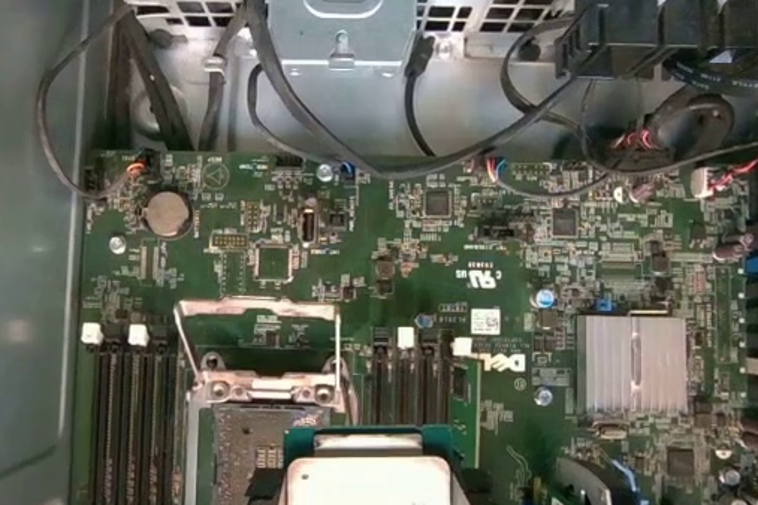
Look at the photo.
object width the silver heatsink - 4.7 cm
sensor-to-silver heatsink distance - 25.6 cm
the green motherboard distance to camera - 26.8 cm
